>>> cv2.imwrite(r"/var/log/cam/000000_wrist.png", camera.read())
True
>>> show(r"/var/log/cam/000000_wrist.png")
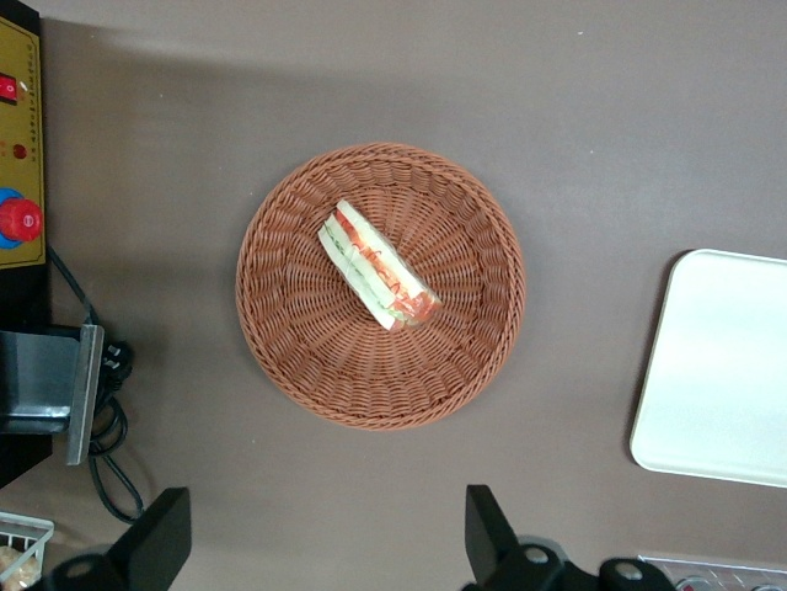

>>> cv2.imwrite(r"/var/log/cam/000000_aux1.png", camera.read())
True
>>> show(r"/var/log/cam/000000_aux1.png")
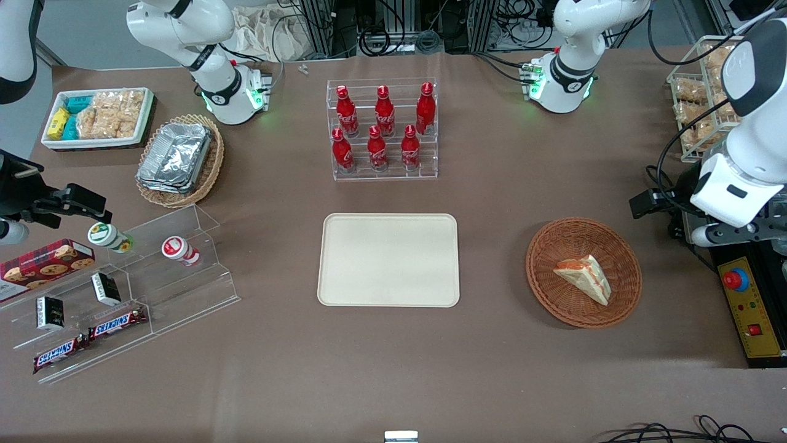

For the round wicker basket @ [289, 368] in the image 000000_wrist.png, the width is 11.5in.
